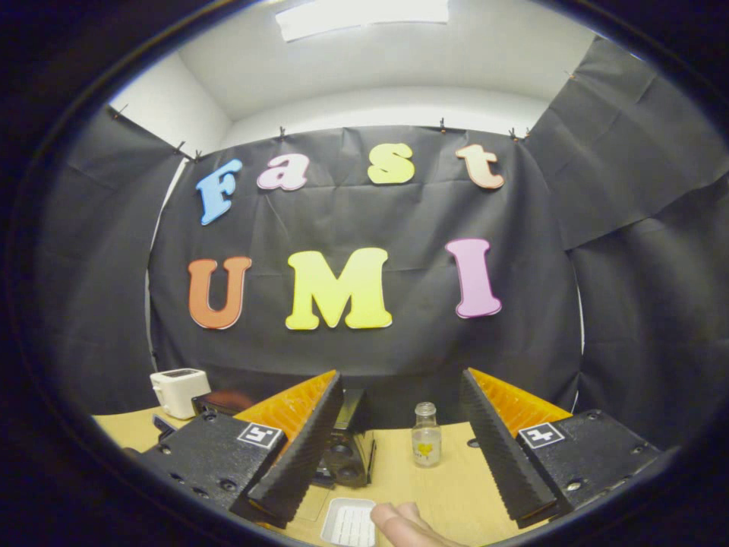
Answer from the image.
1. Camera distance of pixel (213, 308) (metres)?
The distance between the lens and pixel (213, 308) is 0.794 m.
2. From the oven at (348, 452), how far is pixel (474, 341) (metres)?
In the real scene, the oven at (348, 452) and pixel (474, 341) are separated by 0.572 m, point to point.
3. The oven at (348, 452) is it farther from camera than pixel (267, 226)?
No.
